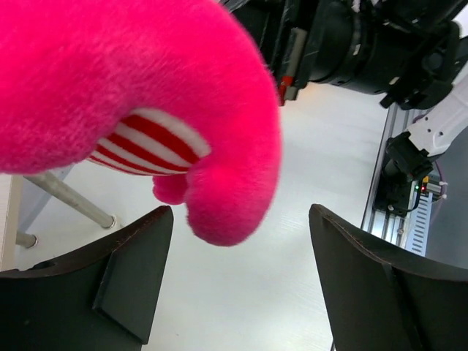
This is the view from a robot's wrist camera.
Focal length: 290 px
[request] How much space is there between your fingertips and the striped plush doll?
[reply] about 8.7 cm
